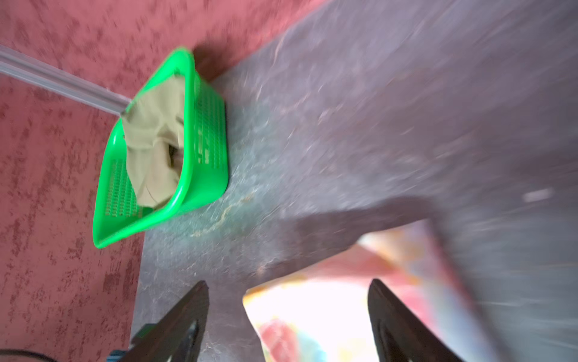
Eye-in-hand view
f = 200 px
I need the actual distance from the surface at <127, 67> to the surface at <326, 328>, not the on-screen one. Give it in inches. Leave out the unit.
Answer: 22.9
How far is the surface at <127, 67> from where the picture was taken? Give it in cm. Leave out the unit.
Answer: 44.6
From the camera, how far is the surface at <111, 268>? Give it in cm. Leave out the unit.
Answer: 49.5
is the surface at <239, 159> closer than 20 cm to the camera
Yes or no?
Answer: No
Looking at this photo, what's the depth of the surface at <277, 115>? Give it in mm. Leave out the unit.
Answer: 309
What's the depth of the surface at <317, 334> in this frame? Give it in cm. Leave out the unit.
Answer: 16.2
